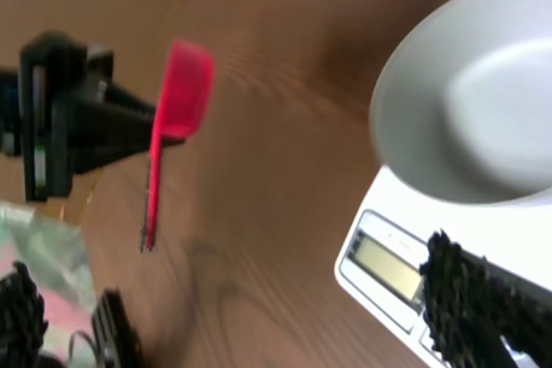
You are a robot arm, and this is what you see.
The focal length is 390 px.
The separation between the fingertips and the scale near [541, 241] measures 0.189 metres.
The left/right gap between the gripper fingers and the red scoop near [188, 79] measures 0.018 metres to the left.
The forward distance from the fingertips along the tool axis to the red scoop near [188, 79] is 0.153 metres.
